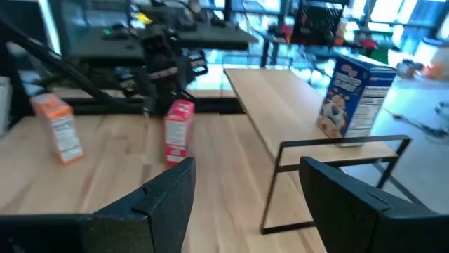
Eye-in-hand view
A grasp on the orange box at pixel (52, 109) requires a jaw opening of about 52 millimeters.
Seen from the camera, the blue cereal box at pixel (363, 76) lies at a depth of 293 millimeters.
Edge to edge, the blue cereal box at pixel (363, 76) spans 78 millimeters.
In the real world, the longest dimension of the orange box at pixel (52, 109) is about 140 millimeters.
